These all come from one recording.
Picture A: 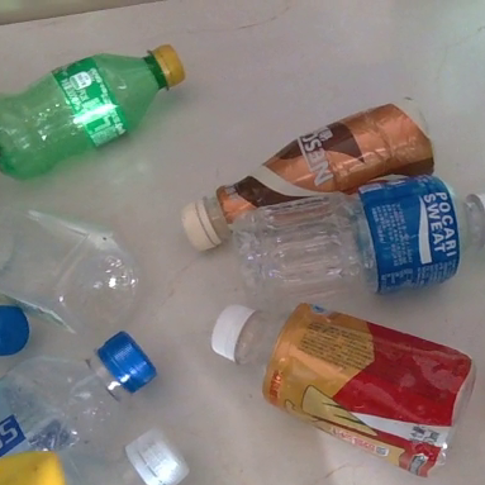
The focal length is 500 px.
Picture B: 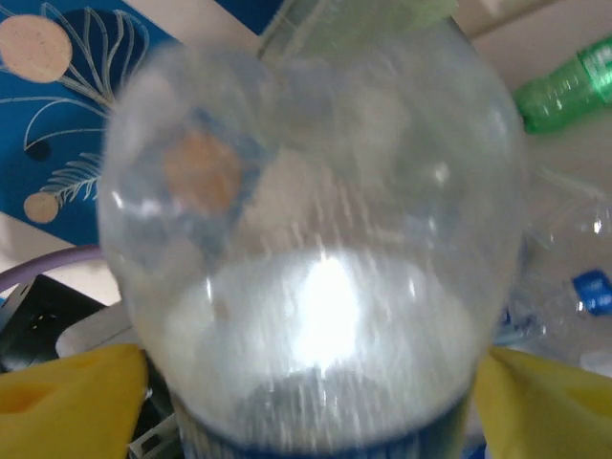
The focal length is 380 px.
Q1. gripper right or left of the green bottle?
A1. left

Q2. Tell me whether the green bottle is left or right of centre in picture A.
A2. left

